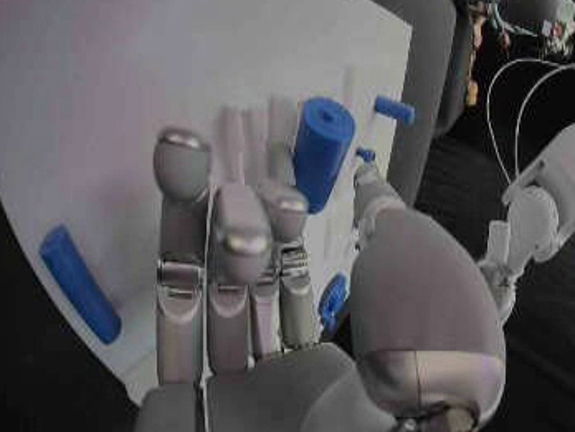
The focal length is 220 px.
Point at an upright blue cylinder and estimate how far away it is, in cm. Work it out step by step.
Pixel: (323, 146)
Endpoints: (295, 151), (343, 160)
Span in the image = √((343 − 295)² + (160 − 151)²) = 49 px
True span ≈ 2.9 cm
Depth = focal length × true span / span in the image = 220 × 2.9 / 49 = 13.0 cm
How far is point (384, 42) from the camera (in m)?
0.199
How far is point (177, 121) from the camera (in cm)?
8.7
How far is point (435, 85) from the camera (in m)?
0.461
